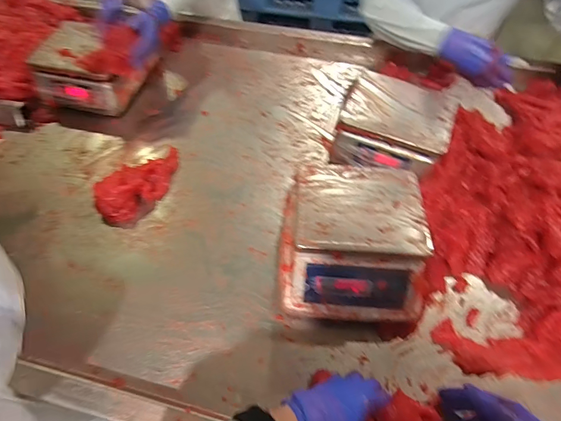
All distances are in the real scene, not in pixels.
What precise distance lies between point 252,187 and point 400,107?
363 mm

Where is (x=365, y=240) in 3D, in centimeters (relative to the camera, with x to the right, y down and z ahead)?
(12.8, 4.6, 51.5)

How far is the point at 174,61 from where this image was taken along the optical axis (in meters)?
1.002

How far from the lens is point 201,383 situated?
1.768 ft

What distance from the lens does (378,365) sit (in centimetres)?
56.0

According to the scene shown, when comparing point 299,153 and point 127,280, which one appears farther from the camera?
point 299,153

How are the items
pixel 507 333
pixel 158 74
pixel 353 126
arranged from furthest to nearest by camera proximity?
pixel 158 74, pixel 353 126, pixel 507 333

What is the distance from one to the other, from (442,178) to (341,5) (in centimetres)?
179.5

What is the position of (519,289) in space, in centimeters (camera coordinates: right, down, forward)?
(43.4, 14.3, 62.5)

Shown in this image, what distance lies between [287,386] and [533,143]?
2.486 feet

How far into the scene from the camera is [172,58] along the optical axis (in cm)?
100.5

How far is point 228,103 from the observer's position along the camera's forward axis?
35.92 inches

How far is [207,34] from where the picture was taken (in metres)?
1.036

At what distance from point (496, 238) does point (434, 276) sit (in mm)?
148

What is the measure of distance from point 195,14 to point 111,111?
17.07 inches

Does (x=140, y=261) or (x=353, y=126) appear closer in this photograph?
(x=140, y=261)

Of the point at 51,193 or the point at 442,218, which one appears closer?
the point at 442,218

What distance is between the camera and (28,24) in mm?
969

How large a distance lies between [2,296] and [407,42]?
893 mm

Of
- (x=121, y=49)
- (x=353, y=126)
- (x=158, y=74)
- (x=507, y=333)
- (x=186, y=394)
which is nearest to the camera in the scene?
(x=186, y=394)

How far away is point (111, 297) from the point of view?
2.033 ft

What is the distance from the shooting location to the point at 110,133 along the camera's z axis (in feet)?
2.827

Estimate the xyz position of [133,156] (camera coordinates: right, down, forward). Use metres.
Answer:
(-0.354, -0.129, 0.820)
